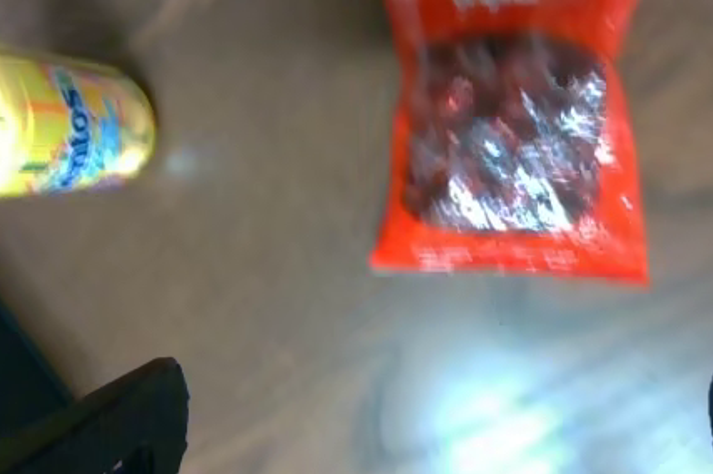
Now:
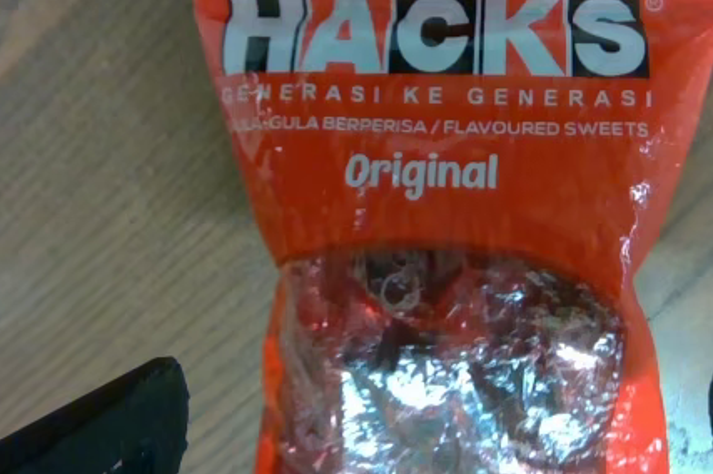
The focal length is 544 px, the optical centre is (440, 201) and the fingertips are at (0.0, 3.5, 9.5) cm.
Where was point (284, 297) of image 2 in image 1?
[416, 74]
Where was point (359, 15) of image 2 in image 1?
out of view
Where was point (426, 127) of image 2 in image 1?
out of view
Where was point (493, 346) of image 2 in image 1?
[531, 92]
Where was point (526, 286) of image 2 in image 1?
[549, 58]
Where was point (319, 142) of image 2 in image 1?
out of view
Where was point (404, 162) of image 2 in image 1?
out of view
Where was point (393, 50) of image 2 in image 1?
out of view
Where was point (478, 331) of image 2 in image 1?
[527, 79]
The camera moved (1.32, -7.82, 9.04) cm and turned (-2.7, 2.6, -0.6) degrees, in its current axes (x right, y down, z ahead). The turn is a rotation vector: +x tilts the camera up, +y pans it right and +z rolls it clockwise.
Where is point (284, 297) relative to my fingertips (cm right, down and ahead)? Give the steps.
Match in image 1: (416, 74)
Lens distortion: small
Corrected for the turn = (416, 74) rotated by (2.7, -2.6, 0.6) degrees = (392, 46)
Disparity in y = 46 − 297 = -251 px
Pixels from centre = 46 − 201 = -155 px
Depth = (focal length × move down − pixels from centre × move ahead) ÷ disparity = (544 × (-7.82) − (-155) × 9.04) ÷ (-251) = (-4254.08 − (-1401.2)) ÷ (-251) = -2852.88 ÷ (-251) = 11.4 cm
Right of the camera = (x − centre x) × depth ÷ focal length = (284 − 440) × 11.4 ÷ 544 = -3.3 cm
Down from the camera = (y − centre y) × depth ÷ focal length = (297 − 201) × 11.4 ÷ 544 = 2.0 cm
From the fingertips = (right, down, depth) − fingertips = (-3.3, 2.0, 11.4) − (0.0, 3.5, 9.5) = (-3.3, -1.5, 1.9) cm
Would the fingertips close on that exact spot? no
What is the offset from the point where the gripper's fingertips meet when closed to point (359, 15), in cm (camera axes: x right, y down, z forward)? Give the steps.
Match in image 1: out of view, so can't triangulate
Depth ≈ 10.5 cm
Right of the camera = (x − centre x) × depth ÷ focal length = (359 − 440) × 10.5 ÷ 544 = -1.6 cm
Down from the camera = (y − centre y) × depth ÷ focal length = (15 − 201) × 10.5 ÷ 544 = -3.6 cm
From the fingertips = (right, down, depth) − fingertips = (-1.6, -3.6, 10.5) − (0.0, 3.5, 9.5) = (-1.6, -7.1, 1.0) cm
Would the fingertips close on that exact spot? no
